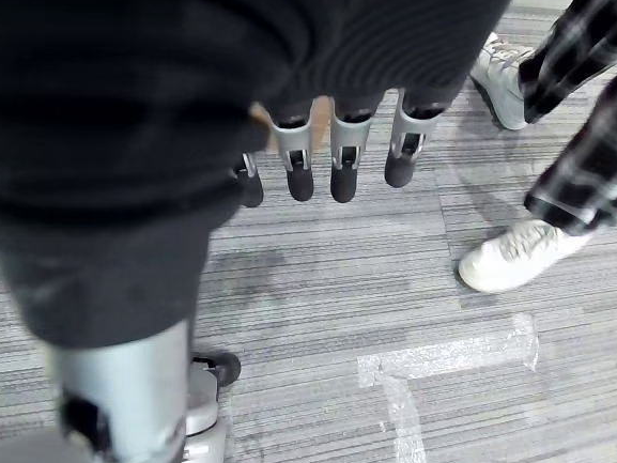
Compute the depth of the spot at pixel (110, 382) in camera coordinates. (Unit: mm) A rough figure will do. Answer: The camera depth at the spot at pixel (110, 382) is 141 millimetres.
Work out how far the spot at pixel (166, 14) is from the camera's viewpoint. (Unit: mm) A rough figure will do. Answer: The distance between the camera and the spot at pixel (166, 14) comes out to 66 millimetres.
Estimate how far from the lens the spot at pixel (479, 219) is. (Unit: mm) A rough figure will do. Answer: Relative to the camera, the spot at pixel (479, 219) sits at a depth of 692 millimetres.
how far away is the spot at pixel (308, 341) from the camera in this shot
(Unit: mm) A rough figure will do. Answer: The camera depth at the spot at pixel (308, 341) is 570 millimetres.
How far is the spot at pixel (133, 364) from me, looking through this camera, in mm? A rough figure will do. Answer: From the lens, the spot at pixel (133, 364) is about 142 millimetres away.
